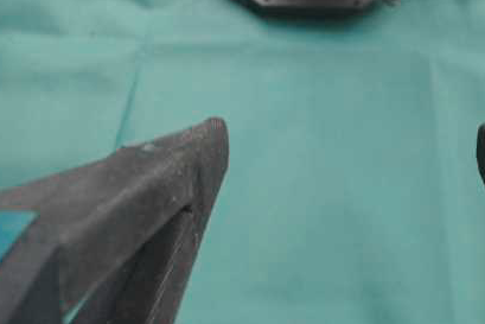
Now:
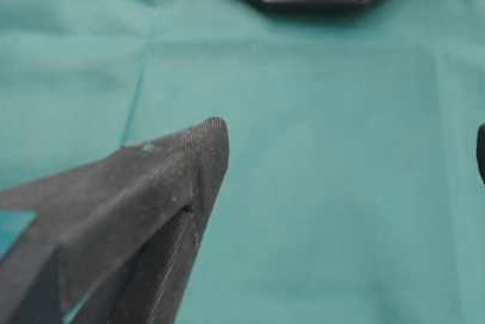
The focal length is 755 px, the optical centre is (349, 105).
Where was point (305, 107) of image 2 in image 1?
[300, 110]
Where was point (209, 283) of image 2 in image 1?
[202, 285]
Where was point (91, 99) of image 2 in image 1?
[87, 99]
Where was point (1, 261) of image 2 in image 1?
on the gripper
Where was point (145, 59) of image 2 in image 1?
[141, 61]
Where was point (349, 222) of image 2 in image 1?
[343, 226]
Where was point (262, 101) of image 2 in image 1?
[258, 104]
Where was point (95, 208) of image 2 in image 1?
on the gripper
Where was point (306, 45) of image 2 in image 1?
[302, 49]
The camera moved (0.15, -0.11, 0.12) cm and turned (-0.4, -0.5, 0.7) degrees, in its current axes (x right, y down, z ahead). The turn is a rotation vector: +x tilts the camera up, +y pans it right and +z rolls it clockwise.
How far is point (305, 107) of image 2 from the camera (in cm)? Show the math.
Same point in image 1: (300, 110)
Lens distortion: small
Corrected for the turn = (300, 110) rotated by (0.4, 0.5, -0.7) degrees = (307, 105)
Shift in x = 307 - 305 = 2 px, too small to triangulate
Depth by eye: about 57.6 cm
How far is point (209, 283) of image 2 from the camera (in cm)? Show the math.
Same point in image 1: (202, 285)
Lens distortion: small
Corrected for the turn = (202, 285) rotated by (0.4, 0.5, -0.7) degrees = (211, 281)
Shift in x = 211 - 209 = 2 px, too small to triangulate
Depth by eye: about 47.1 cm
